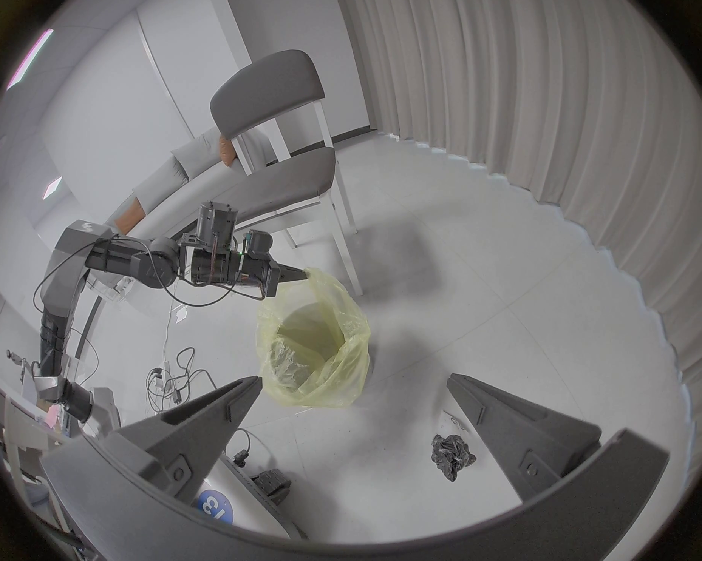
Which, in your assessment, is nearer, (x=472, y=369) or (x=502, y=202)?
(x=472, y=369)

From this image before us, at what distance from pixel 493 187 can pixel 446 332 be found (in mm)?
997

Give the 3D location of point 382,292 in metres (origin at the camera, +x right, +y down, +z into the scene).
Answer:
(0.116, 0.044, 0.716)

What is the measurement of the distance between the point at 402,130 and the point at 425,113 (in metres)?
0.384

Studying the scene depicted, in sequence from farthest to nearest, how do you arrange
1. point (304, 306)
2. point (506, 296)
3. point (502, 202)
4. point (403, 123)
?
point (403, 123), point (502, 202), point (506, 296), point (304, 306)

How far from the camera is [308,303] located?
46.0cm

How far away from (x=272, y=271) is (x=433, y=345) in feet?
1.638

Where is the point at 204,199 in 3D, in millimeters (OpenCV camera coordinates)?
(-1344, -746, 1468)

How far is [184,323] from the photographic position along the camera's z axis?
90.2 cm

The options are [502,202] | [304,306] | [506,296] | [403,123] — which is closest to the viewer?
[304,306]

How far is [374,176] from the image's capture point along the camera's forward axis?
51.88 inches

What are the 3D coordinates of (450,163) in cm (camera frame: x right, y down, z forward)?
(74.6, -88.2, 123.9)

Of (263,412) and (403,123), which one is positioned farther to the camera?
(403,123)

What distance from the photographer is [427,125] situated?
1.334 meters

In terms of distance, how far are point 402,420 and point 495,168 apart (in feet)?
4.760

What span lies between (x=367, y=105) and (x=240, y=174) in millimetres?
1760

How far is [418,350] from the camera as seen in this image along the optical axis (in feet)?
1.833

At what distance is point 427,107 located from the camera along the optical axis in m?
1.176

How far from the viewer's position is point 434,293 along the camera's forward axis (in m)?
0.655

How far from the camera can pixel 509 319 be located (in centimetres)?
52.4

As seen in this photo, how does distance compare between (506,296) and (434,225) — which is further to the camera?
(434,225)

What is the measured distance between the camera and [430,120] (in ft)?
4.091

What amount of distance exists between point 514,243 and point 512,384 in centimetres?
58.5
